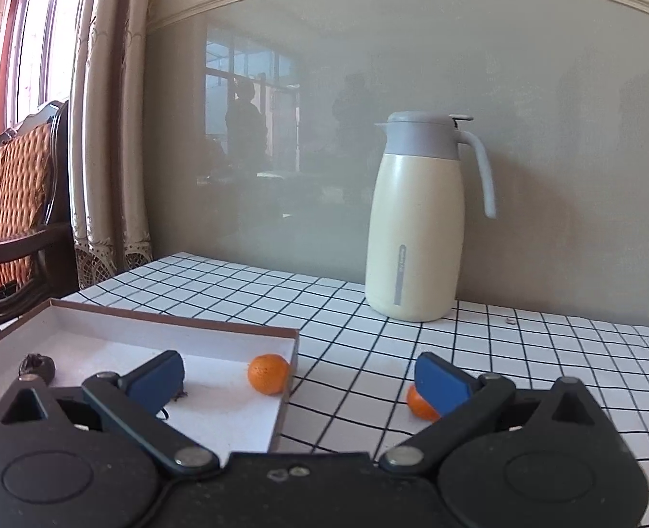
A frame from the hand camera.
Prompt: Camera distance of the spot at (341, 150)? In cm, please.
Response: It's 58.9 cm away.

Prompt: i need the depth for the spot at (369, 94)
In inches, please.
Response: I'd say 21.5 in.

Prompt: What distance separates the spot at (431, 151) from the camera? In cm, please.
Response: About 42.1 cm.

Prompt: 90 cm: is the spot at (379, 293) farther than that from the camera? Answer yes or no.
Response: no

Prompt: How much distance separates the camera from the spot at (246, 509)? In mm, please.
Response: Looks like 44 mm.

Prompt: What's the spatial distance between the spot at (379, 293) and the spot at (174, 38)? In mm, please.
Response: Around 718 mm, point to point.

